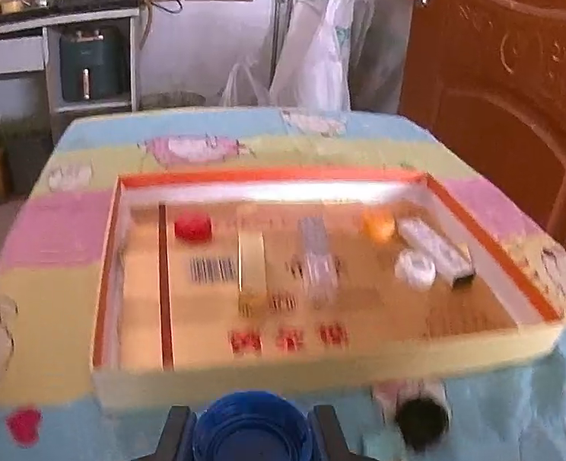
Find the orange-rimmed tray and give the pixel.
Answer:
(495, 261)

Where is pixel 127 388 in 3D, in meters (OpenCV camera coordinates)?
(-0.077, 0.077, 0.212)

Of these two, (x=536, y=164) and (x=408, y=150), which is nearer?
(x=408, y=150)

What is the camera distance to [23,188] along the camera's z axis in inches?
67.60

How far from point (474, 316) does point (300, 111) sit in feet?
1.57

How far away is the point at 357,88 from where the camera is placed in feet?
5.87

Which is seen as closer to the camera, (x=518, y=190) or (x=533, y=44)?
(x=533, y=44)

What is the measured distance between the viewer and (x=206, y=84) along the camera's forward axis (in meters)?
2.09

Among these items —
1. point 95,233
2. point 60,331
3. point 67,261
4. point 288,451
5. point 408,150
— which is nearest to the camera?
point 288,451

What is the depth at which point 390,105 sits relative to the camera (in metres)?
1.68

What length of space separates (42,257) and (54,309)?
6.8 centimetres

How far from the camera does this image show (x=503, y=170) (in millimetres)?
857

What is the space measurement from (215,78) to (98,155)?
1.69 metres

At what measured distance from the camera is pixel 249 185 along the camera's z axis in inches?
16.63

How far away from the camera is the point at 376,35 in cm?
167.4

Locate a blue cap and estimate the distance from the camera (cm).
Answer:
(252, 456), 10.1 cm

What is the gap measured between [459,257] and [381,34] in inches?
60.03

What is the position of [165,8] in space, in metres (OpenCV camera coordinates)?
(-0.502, -1.013, 1.885)

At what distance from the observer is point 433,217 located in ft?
1.41
